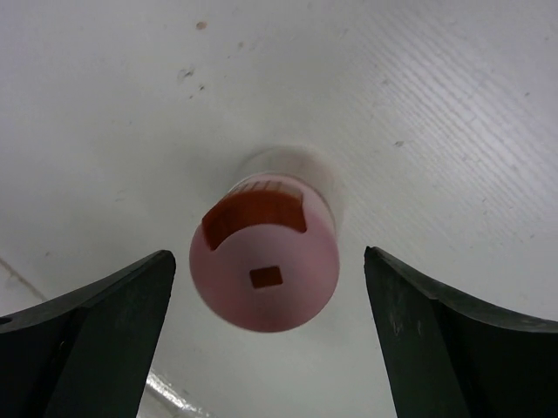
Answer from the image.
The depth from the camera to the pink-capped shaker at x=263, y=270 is 105 mm.
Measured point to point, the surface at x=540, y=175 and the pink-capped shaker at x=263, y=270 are 178 mm apart.
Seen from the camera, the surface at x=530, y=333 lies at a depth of 52 mm.
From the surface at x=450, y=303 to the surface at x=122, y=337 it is 91 mm.
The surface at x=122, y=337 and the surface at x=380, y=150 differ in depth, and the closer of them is the surface at x=122, y=337.
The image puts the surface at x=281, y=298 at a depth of 107 mm.
